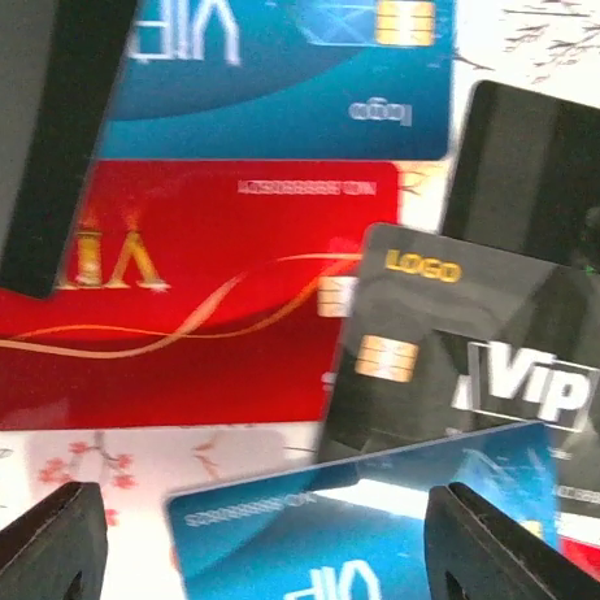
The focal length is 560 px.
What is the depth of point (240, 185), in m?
0.112
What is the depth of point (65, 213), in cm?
11.0
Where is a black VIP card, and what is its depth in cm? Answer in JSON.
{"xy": [496, 338], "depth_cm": 12.0}
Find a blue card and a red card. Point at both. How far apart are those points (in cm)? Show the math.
Blue card: at (279, 78), depth ~ 11.0 cm
Red card: at (179, 337), depth ~ 11.5 cm
Difference in the image plane ~ 5.5 cm
Depth difference = 11.5 - 11.0 = 0.5 cm
Total distance = sqrt(difference in the image plane**2 + depth difference**2) = sqrt(5.5**2 + 0.5**2) = 5.5 cm
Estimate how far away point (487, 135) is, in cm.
11.5
